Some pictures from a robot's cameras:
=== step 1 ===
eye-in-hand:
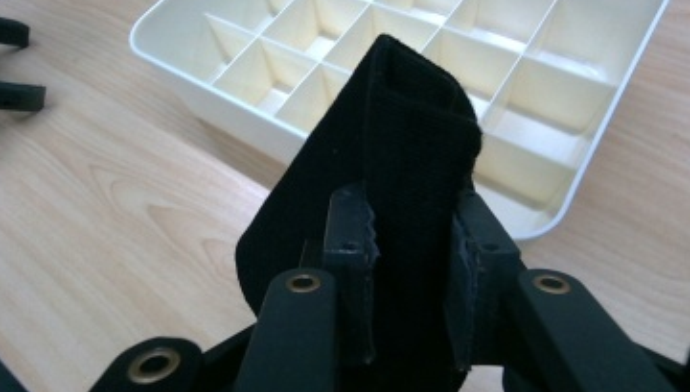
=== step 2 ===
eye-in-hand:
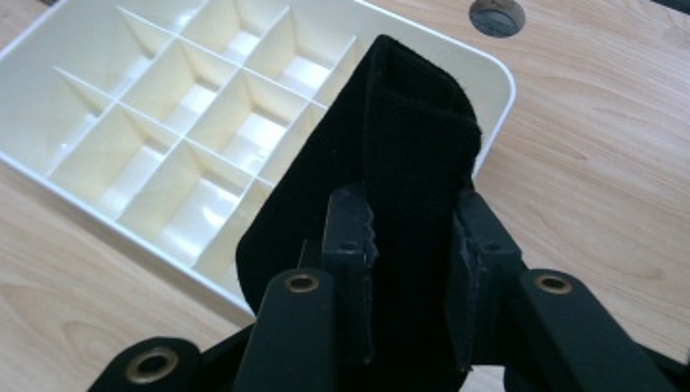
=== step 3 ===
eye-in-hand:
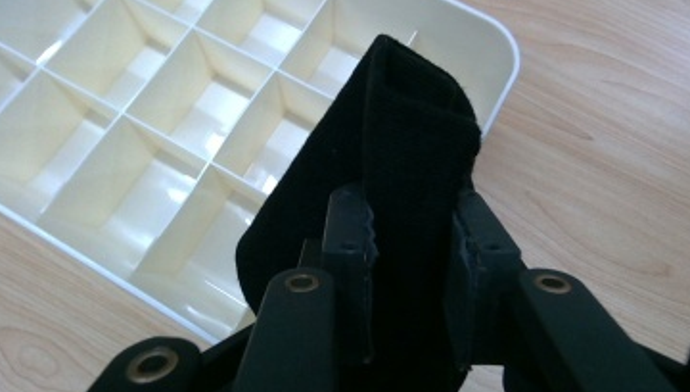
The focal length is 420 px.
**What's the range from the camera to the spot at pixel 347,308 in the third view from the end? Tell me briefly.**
That's 7.6 cm.

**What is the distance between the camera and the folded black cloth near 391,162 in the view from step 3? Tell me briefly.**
The depth is 8.9 cm.

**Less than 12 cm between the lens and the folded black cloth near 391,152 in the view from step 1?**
Yep.

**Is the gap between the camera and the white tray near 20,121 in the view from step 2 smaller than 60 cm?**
Yep.

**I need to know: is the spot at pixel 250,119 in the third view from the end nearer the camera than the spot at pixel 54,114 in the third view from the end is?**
Yep.

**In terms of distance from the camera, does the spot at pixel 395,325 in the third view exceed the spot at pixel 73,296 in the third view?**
Nope.

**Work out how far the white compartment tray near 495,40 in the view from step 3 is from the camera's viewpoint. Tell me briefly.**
21.2 cm, roughly.

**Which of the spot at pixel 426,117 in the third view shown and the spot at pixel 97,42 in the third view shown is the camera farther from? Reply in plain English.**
The spot at pixel 97,42 in the third view shown, by depth.

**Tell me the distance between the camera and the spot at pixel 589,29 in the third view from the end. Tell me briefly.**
About 28.0 cm.

